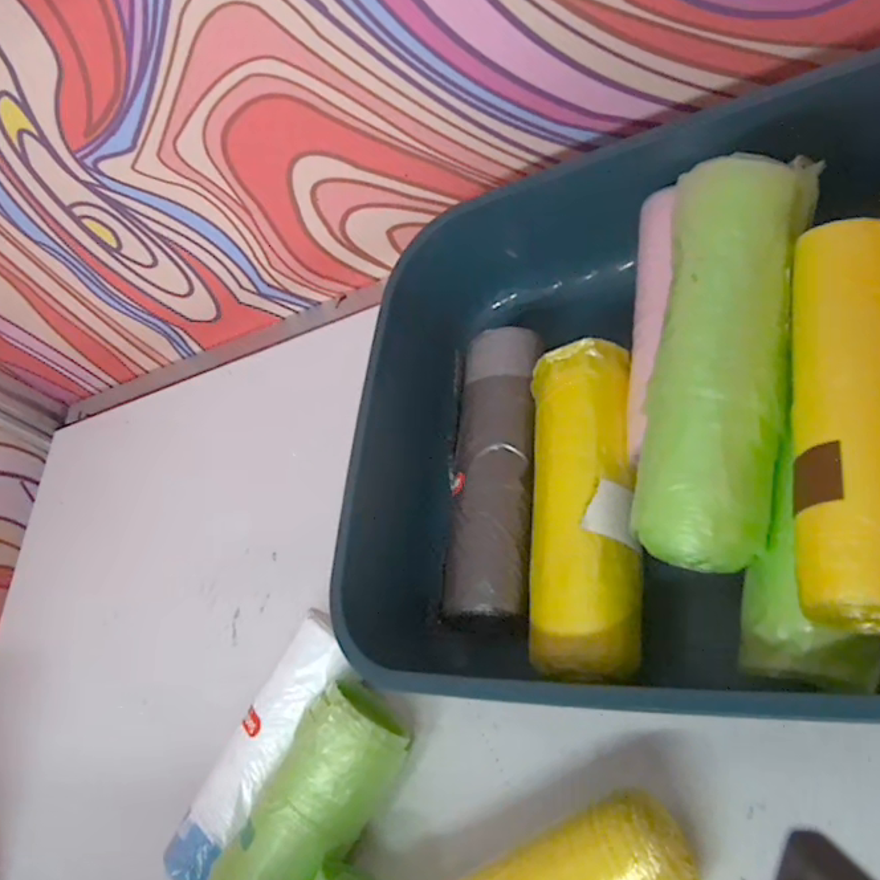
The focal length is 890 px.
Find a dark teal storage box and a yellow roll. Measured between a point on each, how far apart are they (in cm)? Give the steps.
Dark teal storage box: pixel (528, 256), depth ≈ 51.0 cm
Yellow roll: pixel (863, 317), depth ≈ 31.2 cm
Difference across the image ≈ 9.4 cm
Depth difference = 51.0 - 31.2 = 19.8 cm
Total distance = √(difference across the image² + depth difference²) = √(9.4² + 19.8²) = 21.9 cm
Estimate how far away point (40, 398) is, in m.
0.879
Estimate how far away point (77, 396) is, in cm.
87.7
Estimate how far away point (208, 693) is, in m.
0.571
